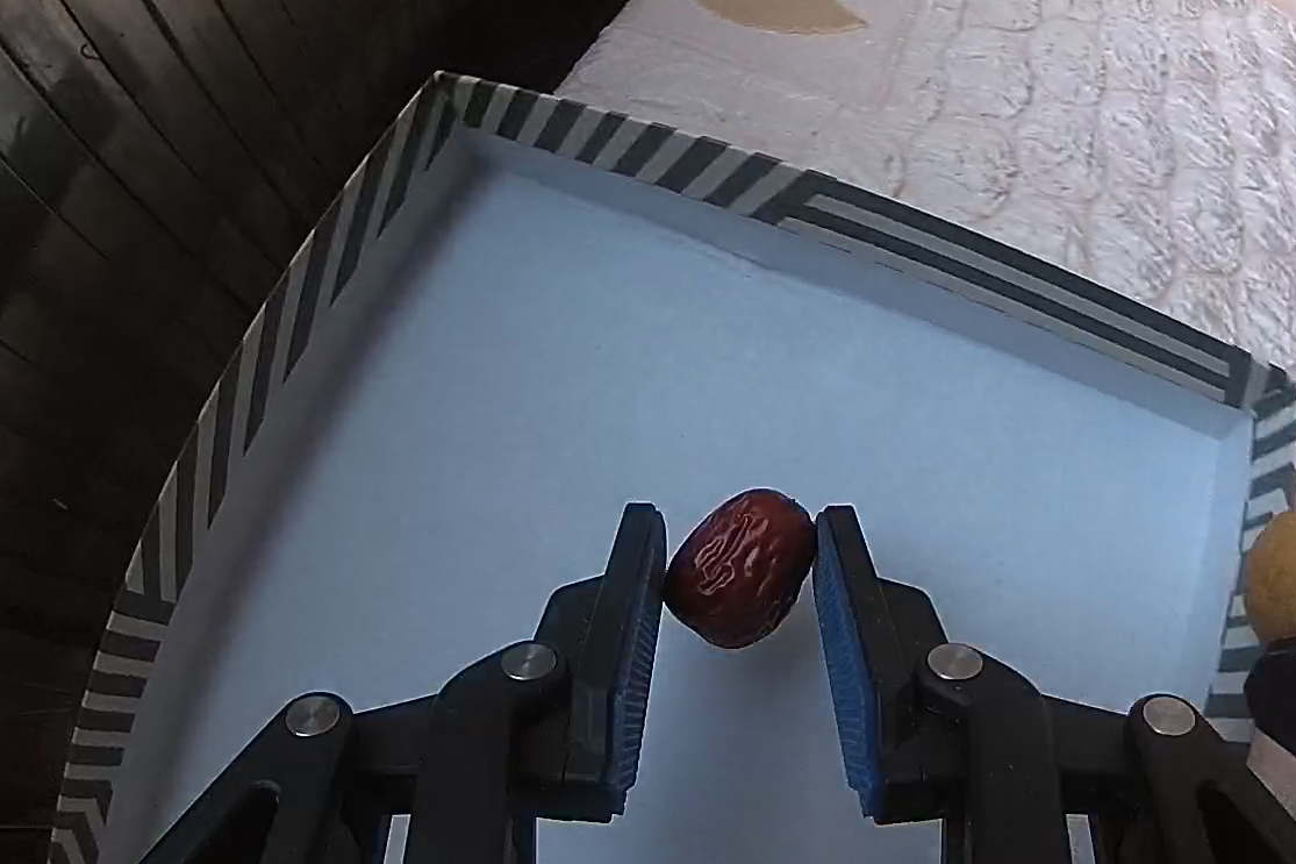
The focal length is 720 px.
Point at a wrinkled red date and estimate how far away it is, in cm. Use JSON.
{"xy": [734, 578], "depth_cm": 11.2}
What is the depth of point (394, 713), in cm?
7.3
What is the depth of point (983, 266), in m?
0.147
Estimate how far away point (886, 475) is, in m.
0.157
